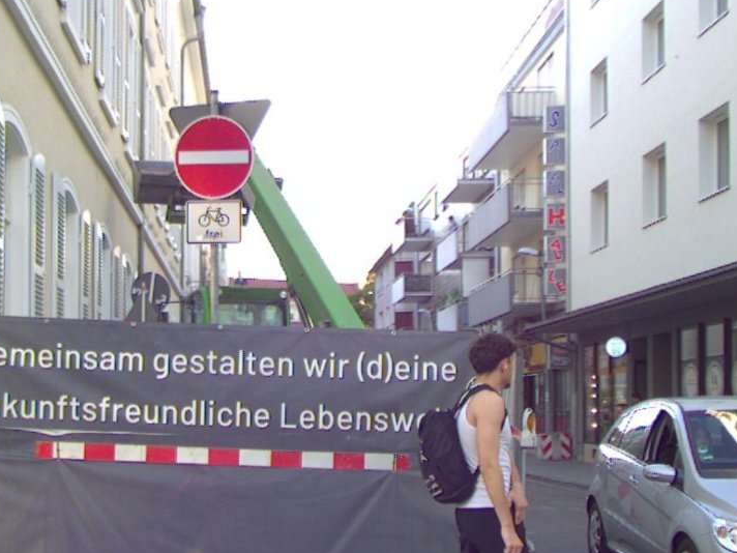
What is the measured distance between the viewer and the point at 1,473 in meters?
6.27

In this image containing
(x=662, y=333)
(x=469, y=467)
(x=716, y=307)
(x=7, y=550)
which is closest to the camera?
(x=469, y=467)

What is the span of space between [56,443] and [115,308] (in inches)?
366

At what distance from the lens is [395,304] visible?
2668 inches

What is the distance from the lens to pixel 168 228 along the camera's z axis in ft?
87.8

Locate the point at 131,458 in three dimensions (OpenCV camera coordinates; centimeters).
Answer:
(-150, 110, 634)

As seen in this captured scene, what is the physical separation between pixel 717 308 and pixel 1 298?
53.5 ft

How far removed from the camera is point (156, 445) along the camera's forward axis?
635 cm

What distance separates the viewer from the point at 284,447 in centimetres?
644

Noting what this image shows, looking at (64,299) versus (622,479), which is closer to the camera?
(622,479)

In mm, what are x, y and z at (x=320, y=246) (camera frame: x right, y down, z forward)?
(-567, -313, 11799)

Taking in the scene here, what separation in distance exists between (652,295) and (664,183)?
15.4 feet

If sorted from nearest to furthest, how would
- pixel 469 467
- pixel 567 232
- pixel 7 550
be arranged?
1. pixel 469 467
2. pixel 7 550
3. pixel 567 232

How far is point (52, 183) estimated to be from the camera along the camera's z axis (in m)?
10.8

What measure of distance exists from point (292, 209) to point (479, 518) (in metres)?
7.93

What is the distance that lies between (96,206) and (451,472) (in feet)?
33.2

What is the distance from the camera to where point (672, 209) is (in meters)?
23.9

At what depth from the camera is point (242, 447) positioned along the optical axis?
6.41m

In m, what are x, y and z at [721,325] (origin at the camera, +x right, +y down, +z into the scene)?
(7.66, 1.12, 23.72)

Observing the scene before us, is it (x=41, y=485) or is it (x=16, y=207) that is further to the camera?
(x=16, y=207)

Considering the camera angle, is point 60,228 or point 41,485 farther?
point 60,228

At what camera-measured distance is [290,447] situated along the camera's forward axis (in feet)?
21.1

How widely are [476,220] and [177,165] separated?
1199 inches
